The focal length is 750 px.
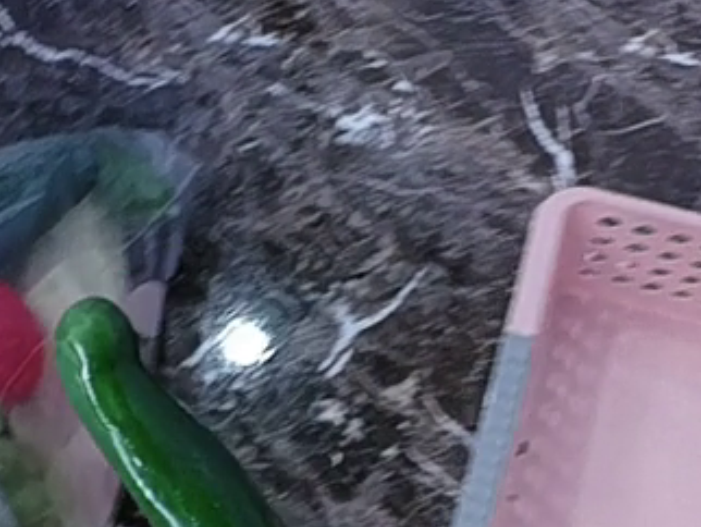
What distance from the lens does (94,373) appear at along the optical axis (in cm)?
8.5

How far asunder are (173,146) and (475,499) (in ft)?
0.90

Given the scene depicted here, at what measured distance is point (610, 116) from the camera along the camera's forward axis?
1.278 feet

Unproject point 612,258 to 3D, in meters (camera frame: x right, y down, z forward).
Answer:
(0.114, -0.004, 0.311)

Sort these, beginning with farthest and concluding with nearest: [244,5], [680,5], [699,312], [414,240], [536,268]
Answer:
[244,5] → [680,5] → [414,240] → [699,312] → [536,268]

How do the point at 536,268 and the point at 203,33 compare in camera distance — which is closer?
the point at 536,268

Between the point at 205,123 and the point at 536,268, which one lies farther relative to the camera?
the point at 205,123

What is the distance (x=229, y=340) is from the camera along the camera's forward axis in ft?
1.21

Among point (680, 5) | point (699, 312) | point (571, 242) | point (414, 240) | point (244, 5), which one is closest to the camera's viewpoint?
point (571, 242)

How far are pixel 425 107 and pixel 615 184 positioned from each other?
111mm

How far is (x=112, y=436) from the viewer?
0.08 meters

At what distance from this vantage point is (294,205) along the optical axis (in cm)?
39.4

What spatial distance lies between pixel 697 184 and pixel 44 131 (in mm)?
387

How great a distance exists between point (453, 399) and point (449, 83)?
179 millimetres

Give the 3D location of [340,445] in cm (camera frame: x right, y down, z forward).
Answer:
(-0.4, 8.4, 33.9)

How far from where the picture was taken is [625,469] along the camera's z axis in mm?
313

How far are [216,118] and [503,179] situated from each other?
16.7 cm

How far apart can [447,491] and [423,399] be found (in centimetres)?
4.4

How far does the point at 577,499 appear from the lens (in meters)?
0.31

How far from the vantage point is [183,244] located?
39.4cm

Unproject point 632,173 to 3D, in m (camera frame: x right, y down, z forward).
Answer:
(0.148, -0.050, 0.374)

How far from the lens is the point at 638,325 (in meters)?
0.34

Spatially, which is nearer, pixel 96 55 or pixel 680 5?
pixel 680 5
